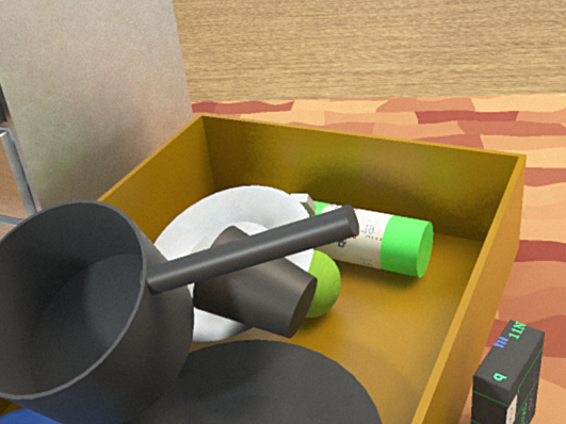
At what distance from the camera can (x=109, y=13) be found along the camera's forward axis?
2.632ft

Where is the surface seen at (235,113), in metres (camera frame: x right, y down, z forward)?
(-0.079, -0.163, 1.183)

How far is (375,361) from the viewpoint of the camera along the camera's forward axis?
0.696 metres

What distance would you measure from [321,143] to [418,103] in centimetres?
34.6

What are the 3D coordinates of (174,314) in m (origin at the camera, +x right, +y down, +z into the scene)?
(-0.088, 0.083, 0.585)

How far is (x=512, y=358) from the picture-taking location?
560 mm

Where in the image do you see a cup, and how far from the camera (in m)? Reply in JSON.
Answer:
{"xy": [258, 293], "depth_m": 0.593}

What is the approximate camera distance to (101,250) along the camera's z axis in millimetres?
673

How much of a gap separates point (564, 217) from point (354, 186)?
246 millimetres

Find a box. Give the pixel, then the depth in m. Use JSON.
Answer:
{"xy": [505, 395], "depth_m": 0.540}

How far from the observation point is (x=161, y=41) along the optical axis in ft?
2.980

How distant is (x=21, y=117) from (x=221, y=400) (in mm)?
334

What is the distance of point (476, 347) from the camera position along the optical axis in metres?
0.658

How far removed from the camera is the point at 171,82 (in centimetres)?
94.4

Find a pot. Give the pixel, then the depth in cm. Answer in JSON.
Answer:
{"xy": [86, 300], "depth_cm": 66.6}

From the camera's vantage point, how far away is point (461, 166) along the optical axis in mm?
790
